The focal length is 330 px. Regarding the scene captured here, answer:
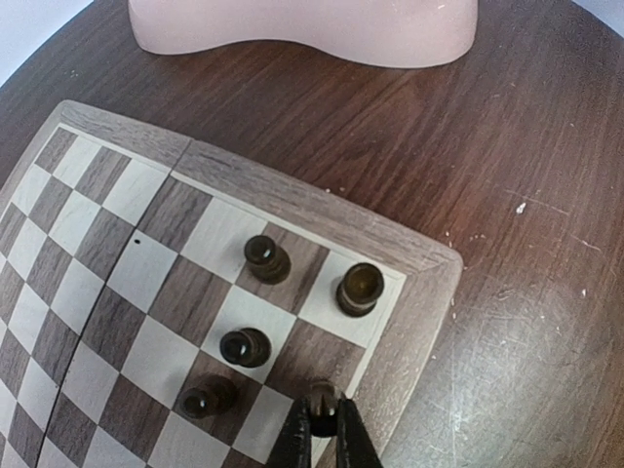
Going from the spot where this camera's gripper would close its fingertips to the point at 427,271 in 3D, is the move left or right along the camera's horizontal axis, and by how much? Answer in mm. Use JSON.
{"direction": "right", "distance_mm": 43}

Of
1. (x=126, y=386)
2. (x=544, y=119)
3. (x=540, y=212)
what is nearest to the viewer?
(x=126, y=386)

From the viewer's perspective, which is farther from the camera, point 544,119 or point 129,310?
point 544,119

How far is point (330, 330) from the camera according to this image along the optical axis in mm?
125

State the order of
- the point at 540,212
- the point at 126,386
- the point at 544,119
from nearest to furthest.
the point at 126,386, the point at 540,212, the point at 544,119

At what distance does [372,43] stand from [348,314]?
17.3 cm

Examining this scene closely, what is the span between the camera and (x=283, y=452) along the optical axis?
0.210 ft

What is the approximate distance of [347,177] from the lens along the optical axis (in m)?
0.17

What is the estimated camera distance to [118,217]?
0.14 metres

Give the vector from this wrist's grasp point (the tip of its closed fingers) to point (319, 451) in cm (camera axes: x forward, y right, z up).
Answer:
(1.8, -0.2, -2.8)

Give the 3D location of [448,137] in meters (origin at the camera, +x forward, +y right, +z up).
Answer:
(0.181, 0.077, 0.064)

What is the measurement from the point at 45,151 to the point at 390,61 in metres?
0.24

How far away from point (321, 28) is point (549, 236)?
0.20 m

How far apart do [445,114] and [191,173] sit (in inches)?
6.06

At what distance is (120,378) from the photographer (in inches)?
4.69

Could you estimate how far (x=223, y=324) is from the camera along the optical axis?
12.7cm

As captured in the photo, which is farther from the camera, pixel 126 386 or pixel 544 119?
pixel 544 119

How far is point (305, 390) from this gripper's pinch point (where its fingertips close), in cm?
2.6

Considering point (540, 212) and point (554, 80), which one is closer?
point (540, 212)

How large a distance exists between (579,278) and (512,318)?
0.185ft

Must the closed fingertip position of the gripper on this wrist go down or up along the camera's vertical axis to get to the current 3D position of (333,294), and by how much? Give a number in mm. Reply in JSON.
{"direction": "up", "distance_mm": 32}

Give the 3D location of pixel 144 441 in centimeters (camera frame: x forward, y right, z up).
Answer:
(11.0, -7.6, -8.6)

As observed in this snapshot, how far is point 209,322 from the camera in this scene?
127mm

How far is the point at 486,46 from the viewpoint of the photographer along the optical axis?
0.21m

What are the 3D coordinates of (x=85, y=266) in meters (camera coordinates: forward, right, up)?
(0.136, -0.118, -0.012)

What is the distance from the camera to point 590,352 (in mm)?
137
